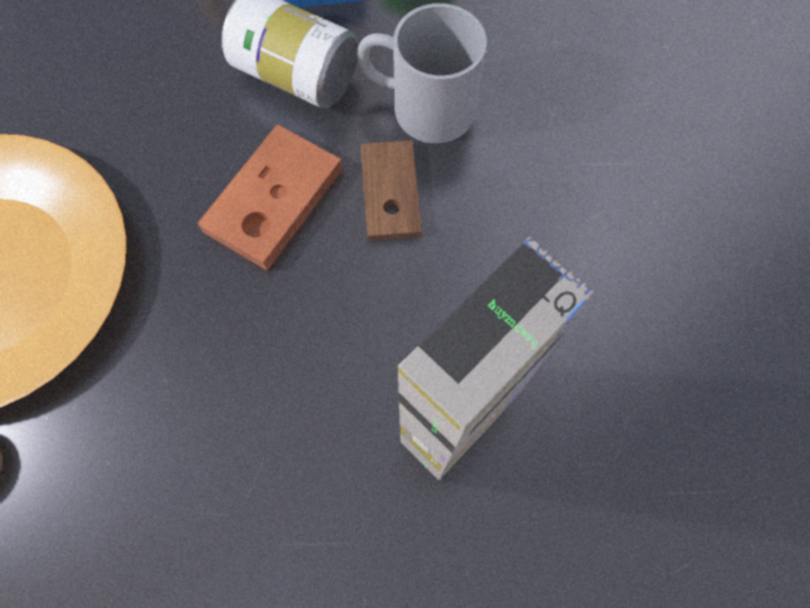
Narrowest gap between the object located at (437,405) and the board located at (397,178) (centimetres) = 13
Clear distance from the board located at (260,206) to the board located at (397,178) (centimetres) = 2
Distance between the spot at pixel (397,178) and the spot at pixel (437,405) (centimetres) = 35
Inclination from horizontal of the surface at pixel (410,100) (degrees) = 90
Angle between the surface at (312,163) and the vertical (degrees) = 90
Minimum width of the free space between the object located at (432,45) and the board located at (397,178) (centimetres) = 1
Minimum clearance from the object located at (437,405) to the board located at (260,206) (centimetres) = 19
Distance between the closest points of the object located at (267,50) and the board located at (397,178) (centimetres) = 5
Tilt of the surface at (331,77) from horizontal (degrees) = 90
